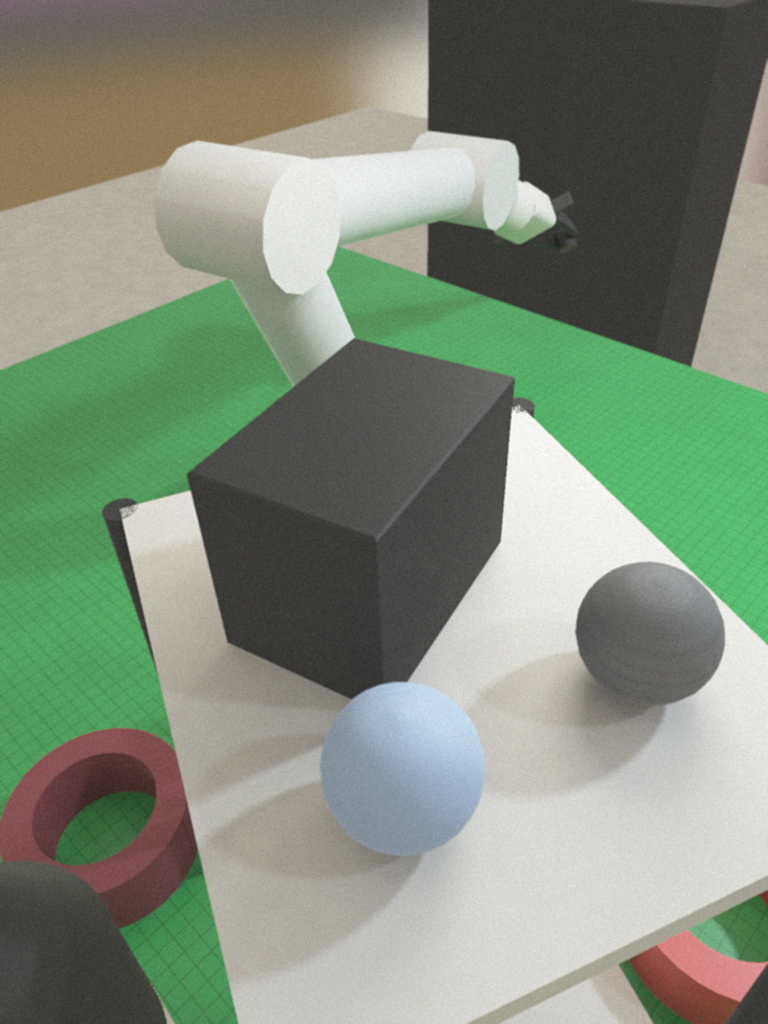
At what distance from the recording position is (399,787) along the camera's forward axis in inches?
7.18

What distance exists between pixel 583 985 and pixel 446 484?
356mm

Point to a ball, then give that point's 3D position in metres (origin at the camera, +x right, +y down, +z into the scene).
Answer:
(650, 633), at (0.073, 0.033, 0.215)

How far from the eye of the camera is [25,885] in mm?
238

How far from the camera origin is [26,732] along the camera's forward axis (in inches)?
23.25

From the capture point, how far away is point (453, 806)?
0.611ft

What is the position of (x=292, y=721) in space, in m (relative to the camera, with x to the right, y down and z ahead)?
(-0.028, 0.065, 0.241)

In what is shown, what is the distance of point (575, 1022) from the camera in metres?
0.422

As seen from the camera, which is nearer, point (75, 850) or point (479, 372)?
point (479, 372)

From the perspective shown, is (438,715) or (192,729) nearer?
(438,715)

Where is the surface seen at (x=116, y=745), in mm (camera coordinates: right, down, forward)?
(-179, 156, 523)

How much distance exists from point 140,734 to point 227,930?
14.22 inches

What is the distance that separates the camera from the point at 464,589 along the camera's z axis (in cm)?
27.5

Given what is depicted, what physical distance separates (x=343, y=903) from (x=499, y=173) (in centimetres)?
70.8

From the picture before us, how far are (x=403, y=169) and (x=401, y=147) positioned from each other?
4.800 meters

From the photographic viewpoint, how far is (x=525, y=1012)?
0.427 meters

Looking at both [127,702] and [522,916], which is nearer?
[522,916]

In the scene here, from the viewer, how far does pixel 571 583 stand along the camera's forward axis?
11.12 inches
